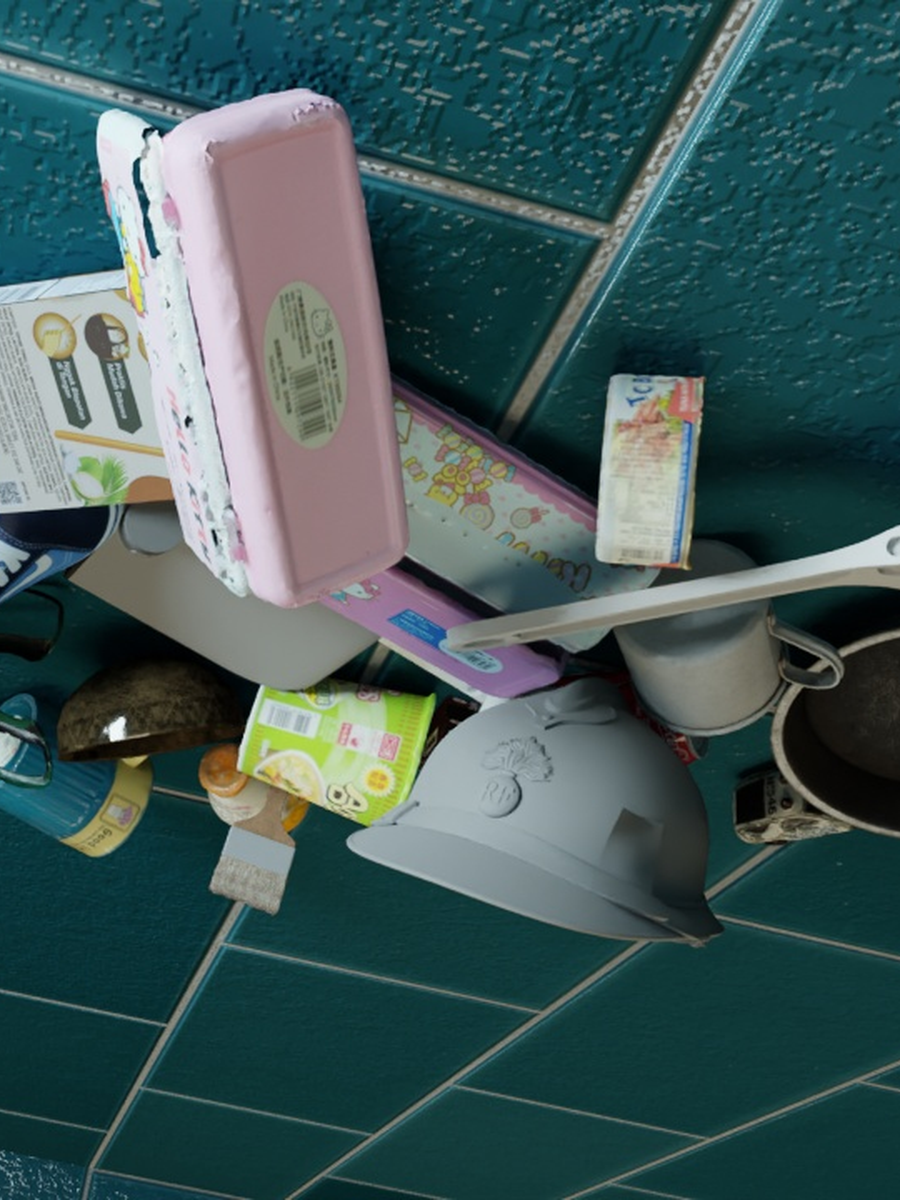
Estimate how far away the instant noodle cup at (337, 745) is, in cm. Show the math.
Opposite edges: (247, 718), (421, 764)
Actual size ≈ 11.4 cm
Size in pixels = √((421 - 247)² + (764 - 718)²) = 180 px
Focal length ≈ 1530 px
Depth = focal length · actual size / size in pixels = 1530 · 11.4 / 180 = 96.9 cm
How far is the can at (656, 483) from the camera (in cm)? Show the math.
Opposite edges: (659, 375), (642, 567)
Actual size ≈ 8.6 cm
Size in pixels = √((659 - 642)² + (567 - 375)²) = 193 px
Depth = focal length · actual size / size in pixels = 1530 · 8.6 / 193 = 68.2 cm
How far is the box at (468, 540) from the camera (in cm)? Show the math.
Opposite edges: (395, 408), (659, 574)
Actual size ≈ 15.6 cm
Size in pixels = √((659 - 395)² + (574 - 408)²) = 312 px
Depth = focal length · actual size / size in pixels = 1530 · 15.6 / 312 = 76.5 cm
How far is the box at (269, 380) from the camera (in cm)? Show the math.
Opposite edges: (217, 110), (311, 602)
Actual size ≈ 20.6 cm
Size in pixels = √((311 - 217)² + (602 - 110)²) = 501 px
Depth = focal length · actual size / size in pixels = 1530 · 20.6 / 501 = 62.9 cm
